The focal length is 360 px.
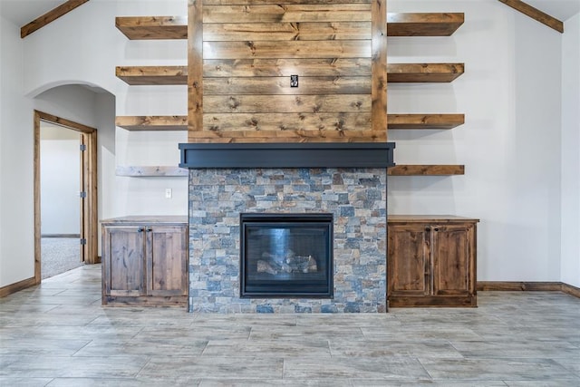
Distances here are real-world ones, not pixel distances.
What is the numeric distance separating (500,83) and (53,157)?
9.95 m

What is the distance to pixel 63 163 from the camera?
920 centimetres

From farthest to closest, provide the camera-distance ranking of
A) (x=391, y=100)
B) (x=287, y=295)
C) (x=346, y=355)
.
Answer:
(x=391, y=100) → (x=287, y=295) → (x=346, y=355)

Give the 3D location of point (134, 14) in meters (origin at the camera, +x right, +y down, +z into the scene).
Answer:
(-1.91, -2.19, 4.38)

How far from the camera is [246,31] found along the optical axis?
3635 millimetres

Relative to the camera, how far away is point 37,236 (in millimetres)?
4617

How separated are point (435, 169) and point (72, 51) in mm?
4661

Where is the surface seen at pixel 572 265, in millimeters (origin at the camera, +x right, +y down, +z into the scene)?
(3311, 840, 4184)

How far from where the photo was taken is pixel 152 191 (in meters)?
4.43

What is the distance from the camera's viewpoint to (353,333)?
308 centimetres

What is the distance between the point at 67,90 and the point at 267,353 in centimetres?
491

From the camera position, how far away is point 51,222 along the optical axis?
911 cm

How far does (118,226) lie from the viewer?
3.73m

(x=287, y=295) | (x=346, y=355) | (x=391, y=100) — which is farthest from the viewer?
(x=391, y=100)

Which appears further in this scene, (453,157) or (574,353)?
(453,157)

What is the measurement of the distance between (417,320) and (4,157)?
4.90 m

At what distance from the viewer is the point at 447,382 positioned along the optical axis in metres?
2.29

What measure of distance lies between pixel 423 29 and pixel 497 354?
3.38m

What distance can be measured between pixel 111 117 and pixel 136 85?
198cm

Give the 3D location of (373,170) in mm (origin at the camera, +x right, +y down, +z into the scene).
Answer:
(851, -230, 3621)

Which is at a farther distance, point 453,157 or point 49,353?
point 453,157

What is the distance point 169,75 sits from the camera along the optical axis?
4004 mm

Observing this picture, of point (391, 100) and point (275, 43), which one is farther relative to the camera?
point (391, 100)
